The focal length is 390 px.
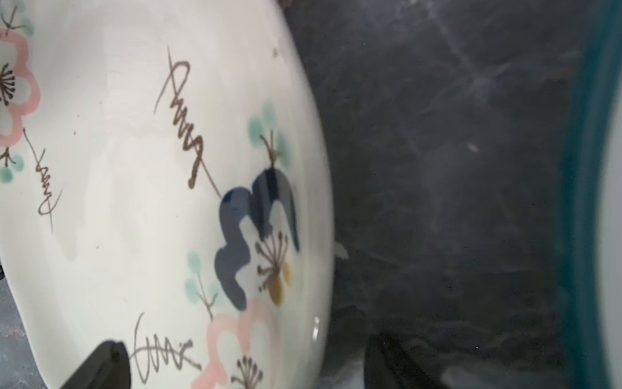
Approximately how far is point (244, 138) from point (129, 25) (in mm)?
63

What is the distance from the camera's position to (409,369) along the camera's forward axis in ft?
0.29

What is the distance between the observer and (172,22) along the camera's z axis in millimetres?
109

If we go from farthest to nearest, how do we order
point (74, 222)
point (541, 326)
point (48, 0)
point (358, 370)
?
point (74, 222), point (48, 0), point (358, 370), point (541, 326)

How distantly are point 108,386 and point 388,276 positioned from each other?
0.07m

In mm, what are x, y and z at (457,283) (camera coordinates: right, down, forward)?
(30, 17, 93)

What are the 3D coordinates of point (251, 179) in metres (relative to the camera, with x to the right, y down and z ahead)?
(-0.017, -0.004, 0.104)

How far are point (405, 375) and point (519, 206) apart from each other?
0.125 feet

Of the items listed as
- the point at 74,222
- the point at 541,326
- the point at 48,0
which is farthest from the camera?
the point at 74,222

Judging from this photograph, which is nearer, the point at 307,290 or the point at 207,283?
the point at 307,290

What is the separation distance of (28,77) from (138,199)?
8.8cm

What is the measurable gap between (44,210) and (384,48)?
0.18 meters

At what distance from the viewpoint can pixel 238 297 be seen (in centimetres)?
11.6

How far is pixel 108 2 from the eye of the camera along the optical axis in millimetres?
123

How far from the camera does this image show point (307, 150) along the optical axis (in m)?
0.08

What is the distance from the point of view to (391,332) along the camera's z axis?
0.10m

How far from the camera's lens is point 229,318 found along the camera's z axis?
12.0 centimetres

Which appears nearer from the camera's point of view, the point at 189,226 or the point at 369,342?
the point at 369,342

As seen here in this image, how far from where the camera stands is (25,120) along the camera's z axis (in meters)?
0.17

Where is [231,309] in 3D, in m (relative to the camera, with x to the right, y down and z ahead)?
(-0.024, 0.031, 0.119)

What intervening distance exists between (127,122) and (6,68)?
85 mm

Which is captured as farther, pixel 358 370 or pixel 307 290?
pixel 358 370

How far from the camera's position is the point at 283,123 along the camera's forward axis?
0.08 meters
